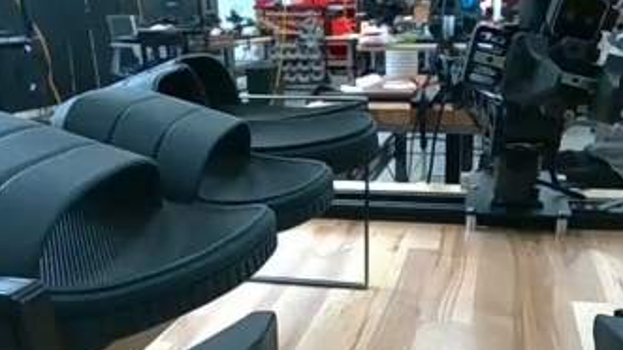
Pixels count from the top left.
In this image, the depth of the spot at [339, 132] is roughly 402 mm.
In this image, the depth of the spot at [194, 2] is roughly 5147 mm.
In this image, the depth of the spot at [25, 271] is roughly 194 mm.
